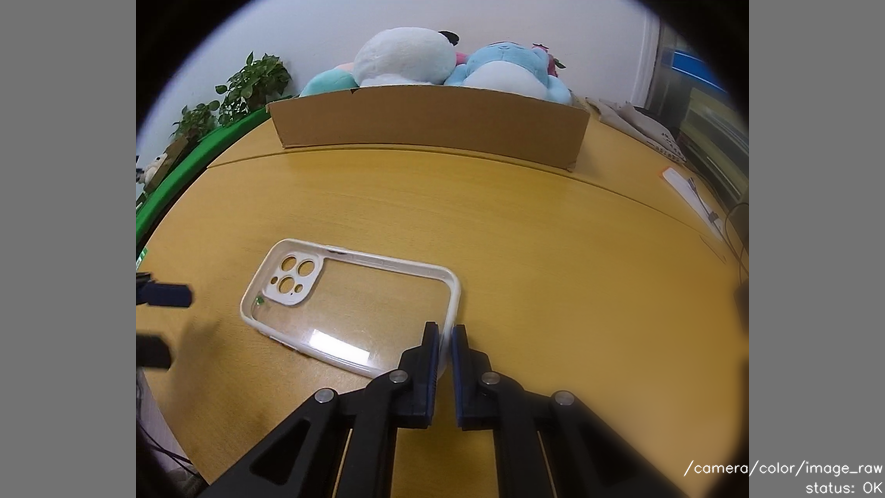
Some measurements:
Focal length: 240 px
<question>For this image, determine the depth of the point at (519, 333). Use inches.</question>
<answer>around 5.2in</answer>
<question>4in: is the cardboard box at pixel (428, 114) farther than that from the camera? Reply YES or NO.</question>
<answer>YES</answer>
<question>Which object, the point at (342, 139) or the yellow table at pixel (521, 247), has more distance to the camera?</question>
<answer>the point at (342, 139)</answer>
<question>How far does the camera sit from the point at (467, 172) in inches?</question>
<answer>around 9.4in</answer>
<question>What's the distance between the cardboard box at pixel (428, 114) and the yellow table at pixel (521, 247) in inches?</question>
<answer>around 7.1in</answer>
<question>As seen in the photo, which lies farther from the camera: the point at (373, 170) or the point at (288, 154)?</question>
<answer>the point at (288, 154)</answer>
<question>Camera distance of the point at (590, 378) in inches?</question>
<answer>around 4.3in</answer>
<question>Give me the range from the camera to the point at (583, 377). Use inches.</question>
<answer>around 4.3in</answer>
